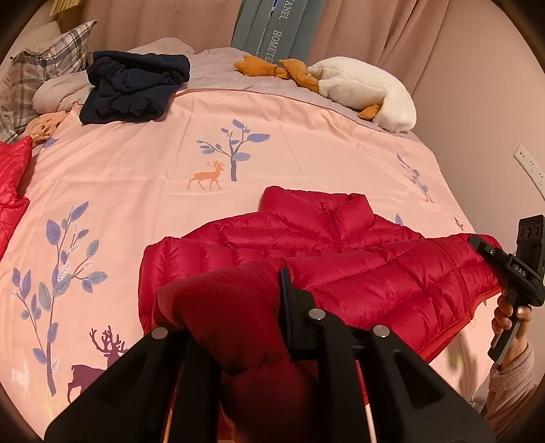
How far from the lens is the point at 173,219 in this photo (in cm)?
26.4

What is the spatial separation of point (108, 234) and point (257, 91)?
478mm

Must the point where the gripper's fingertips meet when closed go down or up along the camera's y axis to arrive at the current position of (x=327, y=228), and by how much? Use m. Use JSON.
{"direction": "up", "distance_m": 0.025}

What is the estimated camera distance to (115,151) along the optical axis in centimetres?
31.6

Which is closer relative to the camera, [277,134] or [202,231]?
[202,231]

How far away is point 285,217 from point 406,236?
0.759ft

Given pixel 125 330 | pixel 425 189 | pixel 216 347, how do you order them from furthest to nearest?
pixel 425 189 > pixel 125 330 > pixel 216 347

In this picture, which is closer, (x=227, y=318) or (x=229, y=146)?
(x=227, y=318)

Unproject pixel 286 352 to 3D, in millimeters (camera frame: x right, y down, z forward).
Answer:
(6, 44, 60)

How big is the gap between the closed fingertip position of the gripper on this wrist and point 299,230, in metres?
0.154

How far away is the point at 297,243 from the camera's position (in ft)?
0.858

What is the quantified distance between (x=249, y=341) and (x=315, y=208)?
264mm

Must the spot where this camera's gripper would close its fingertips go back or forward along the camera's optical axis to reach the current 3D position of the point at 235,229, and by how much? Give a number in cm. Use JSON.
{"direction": "forward", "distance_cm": 11.2}

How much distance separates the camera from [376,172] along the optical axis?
0.500m

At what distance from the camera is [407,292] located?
0.118 metres

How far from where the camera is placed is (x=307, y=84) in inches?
24.99

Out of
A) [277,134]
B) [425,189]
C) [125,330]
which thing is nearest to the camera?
[125,330]

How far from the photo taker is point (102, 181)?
0.871ft

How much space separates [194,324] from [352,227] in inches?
11.22

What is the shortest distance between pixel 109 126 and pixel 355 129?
0.685 m

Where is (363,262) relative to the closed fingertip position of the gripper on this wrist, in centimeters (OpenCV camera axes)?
(6.6, -0.6, 0.4)

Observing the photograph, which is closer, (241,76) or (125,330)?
(125,330)

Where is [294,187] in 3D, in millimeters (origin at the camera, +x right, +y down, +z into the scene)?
(43, -60, 368)

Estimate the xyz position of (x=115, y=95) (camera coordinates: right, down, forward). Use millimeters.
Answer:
(-363, -295, 324)

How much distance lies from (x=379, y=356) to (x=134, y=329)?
8.70 inches

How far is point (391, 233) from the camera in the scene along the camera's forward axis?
0.313 m

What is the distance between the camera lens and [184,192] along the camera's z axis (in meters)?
0.298
